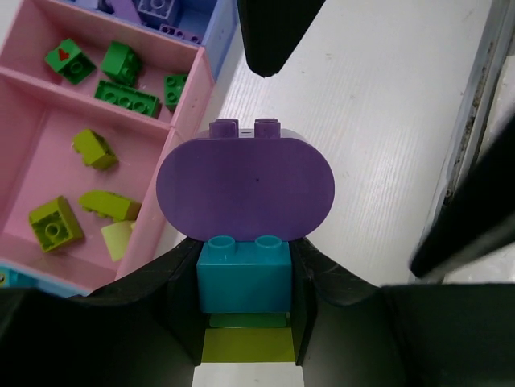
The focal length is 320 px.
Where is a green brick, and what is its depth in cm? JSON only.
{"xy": [56, 227], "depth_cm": 31.0}
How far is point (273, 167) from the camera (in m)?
0.11
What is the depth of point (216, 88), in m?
0.34
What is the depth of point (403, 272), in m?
0.33
